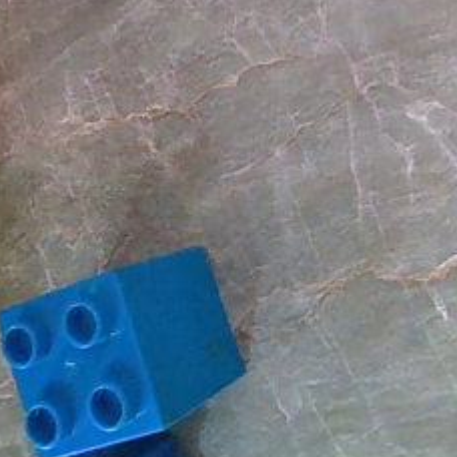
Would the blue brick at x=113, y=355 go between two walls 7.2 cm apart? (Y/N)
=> Y
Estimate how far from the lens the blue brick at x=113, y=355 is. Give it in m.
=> 0.16 m
